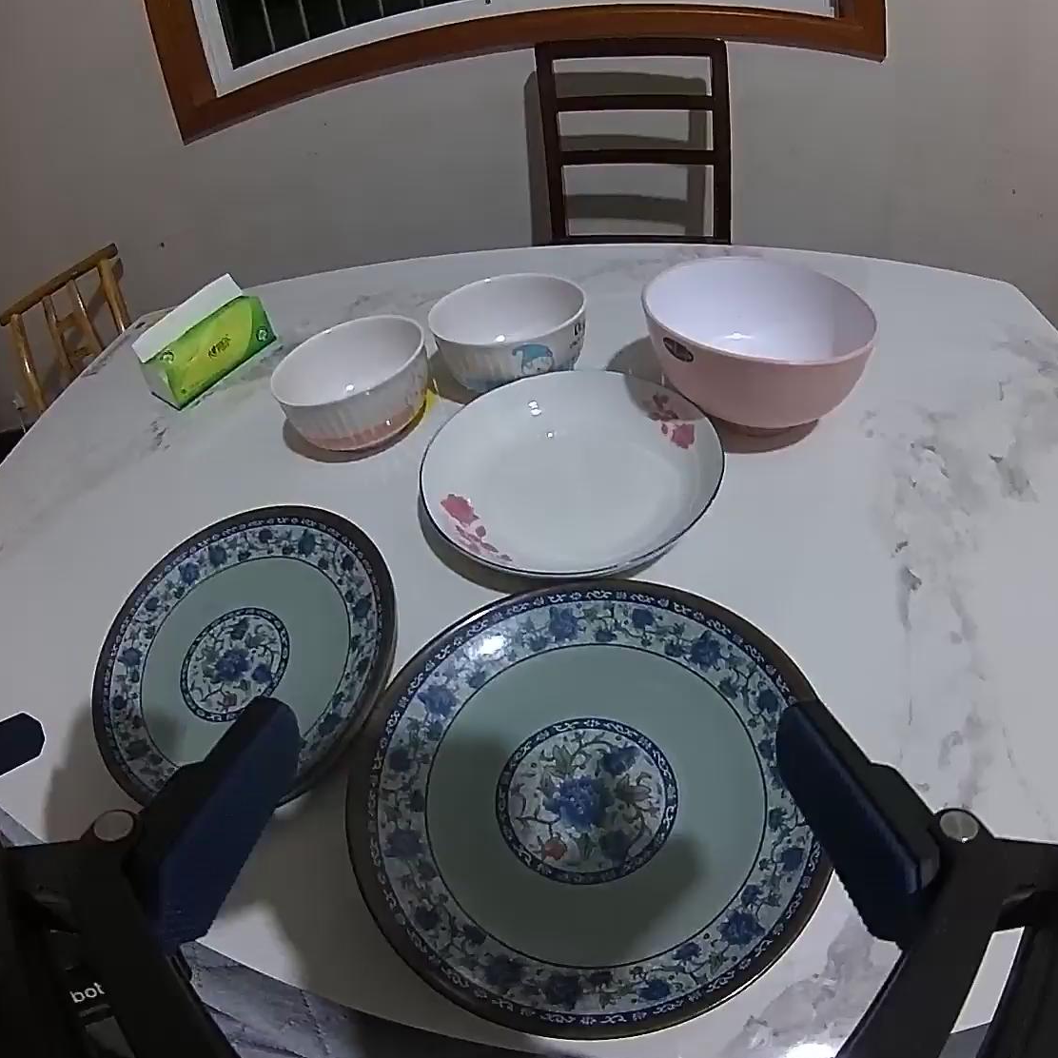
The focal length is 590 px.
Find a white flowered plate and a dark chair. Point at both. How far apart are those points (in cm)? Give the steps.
White flowered plate: pixel (568, 474), depth ~ 35.8 cm
Dark chair: pixel (630, 146), depth ~ 98.9 cm
Offset across the image ~ 75.6 cm
Depth offset = 98.9 - 35.8 = 63.1 cm
Distance = sqrt(offset across the image**2 + depth offset**2) = sqrt(75.6**2 + 63.1**2) = 98.5 cm
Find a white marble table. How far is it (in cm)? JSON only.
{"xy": [1021, 584], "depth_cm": 25.3}
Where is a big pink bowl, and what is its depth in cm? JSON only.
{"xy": [758, 340], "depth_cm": 39.2}
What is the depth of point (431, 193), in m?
1.09
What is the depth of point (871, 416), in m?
0.36
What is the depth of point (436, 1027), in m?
0.16
